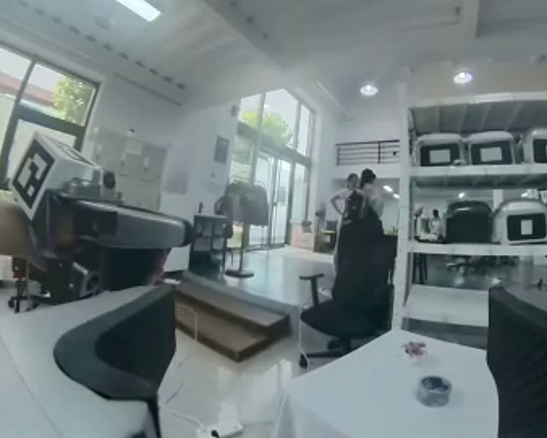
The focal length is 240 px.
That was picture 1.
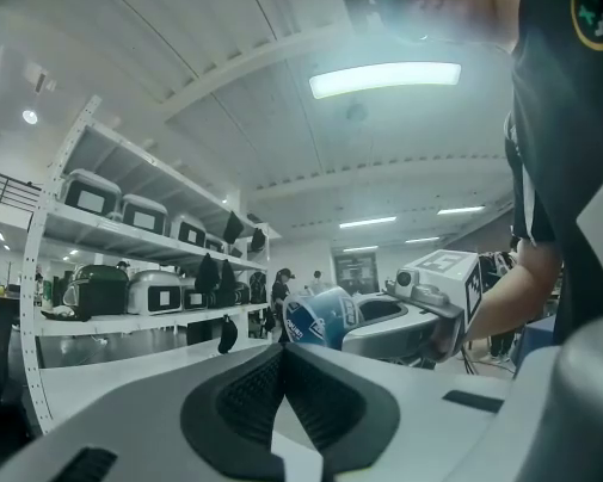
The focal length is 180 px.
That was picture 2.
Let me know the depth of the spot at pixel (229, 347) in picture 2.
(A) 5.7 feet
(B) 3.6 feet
B
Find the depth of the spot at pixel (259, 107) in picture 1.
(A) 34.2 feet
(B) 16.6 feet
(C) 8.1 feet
B
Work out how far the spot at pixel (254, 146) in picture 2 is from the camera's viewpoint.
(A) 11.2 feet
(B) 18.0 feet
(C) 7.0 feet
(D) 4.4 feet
C
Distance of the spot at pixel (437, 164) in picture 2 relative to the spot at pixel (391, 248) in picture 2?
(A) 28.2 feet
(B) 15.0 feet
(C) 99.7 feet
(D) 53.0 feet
B
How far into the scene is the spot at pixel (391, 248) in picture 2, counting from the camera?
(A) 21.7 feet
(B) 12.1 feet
A
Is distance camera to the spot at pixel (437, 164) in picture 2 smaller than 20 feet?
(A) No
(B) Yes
B
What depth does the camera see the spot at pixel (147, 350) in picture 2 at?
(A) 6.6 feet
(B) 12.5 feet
A
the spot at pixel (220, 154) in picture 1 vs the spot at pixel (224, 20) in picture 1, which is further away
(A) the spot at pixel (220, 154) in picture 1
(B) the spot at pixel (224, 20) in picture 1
A
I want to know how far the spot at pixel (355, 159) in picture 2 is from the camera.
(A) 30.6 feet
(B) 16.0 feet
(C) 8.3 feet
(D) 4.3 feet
C
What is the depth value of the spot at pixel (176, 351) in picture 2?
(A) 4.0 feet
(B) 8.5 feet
A
